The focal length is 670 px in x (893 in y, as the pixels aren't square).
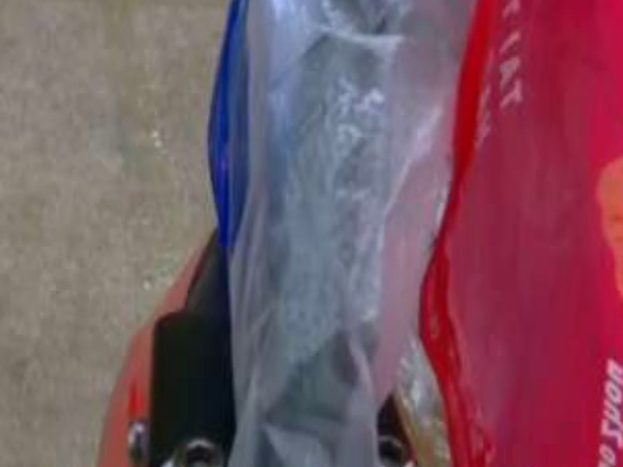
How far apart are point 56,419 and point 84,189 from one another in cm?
19.6

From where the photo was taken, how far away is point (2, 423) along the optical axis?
474 millimetres

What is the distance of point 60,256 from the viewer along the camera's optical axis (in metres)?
0.573

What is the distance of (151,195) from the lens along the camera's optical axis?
2.125 ft

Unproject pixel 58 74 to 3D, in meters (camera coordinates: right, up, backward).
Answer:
(-0.273, 0.131, -0.699)

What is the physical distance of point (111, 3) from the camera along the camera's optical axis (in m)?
0.794

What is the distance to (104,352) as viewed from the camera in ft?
1.758

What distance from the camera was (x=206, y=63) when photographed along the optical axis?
786 mm

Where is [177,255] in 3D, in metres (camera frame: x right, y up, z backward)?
(-0.125, -0.015, -0.612)

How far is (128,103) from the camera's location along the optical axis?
0.708 meters

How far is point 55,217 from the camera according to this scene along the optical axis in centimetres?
59.5

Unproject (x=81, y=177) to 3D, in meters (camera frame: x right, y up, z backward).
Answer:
(-0.225, 0.042, -0.632)

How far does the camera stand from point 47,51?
715mm
